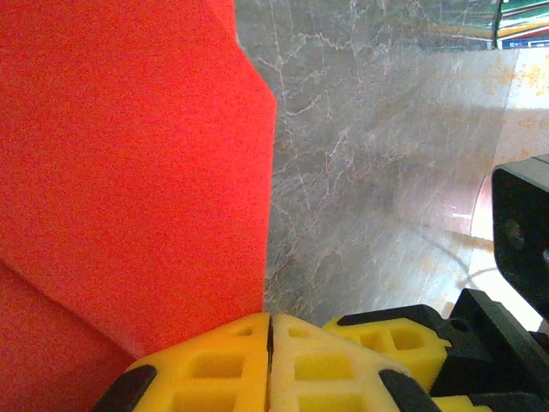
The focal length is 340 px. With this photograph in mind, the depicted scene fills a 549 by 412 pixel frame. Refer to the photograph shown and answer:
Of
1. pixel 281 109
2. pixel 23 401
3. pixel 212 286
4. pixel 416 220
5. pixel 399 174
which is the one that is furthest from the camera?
pixel 416 220

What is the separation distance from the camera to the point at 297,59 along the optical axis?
96 millimetres

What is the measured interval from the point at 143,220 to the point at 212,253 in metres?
0.018

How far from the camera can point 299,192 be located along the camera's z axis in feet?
0.366

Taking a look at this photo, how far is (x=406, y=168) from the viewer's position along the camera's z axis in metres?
0.194

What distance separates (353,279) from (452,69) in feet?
0.536

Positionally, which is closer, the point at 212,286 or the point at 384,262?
the point at 212,286

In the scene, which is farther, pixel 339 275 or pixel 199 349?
pixel 339 275

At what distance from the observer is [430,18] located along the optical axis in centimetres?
17.3

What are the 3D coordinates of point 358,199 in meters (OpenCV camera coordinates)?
(0.036, -0.003, 0.150)

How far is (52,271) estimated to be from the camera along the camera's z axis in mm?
50

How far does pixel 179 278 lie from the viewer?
0.067 metres

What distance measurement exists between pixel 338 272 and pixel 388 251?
0.065 m

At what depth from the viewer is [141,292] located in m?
0.061

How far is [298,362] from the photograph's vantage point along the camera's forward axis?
66 millimetres

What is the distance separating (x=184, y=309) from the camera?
0.226 ft

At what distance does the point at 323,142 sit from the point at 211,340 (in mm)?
73

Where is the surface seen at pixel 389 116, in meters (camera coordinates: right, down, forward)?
(0.053, -0.041, 0.158)

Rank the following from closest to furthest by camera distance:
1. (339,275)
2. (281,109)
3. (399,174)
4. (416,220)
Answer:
1. (281,109)
2. (339,275)
3. (399,174)
4. (416,220)

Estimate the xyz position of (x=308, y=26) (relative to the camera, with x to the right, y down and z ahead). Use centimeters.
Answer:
(1.0, -5.1, 9.7)

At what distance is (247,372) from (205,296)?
18 millimetres

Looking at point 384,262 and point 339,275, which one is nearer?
point 339,275
